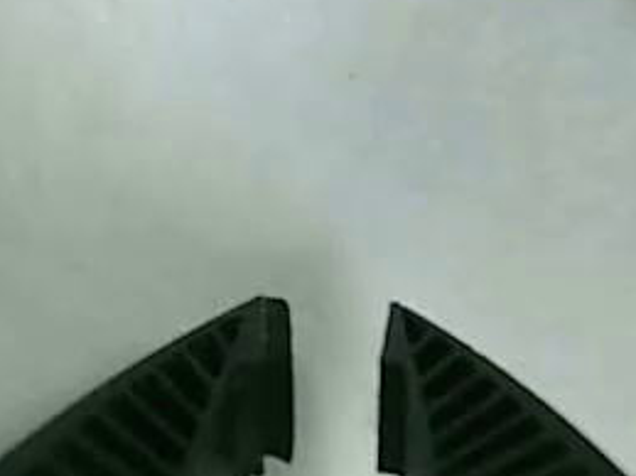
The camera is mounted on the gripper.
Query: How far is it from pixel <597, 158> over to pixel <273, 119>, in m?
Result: 0.040m
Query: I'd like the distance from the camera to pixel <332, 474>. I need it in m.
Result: 0.134m
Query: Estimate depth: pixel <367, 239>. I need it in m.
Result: 0.135m
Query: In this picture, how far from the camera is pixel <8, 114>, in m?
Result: 0.135m
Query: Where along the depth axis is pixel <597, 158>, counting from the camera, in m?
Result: 0.136m
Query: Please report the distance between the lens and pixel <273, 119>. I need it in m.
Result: 0.135m
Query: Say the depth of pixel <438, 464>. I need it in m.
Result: 0.100m
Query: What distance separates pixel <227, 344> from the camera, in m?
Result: 0.119m
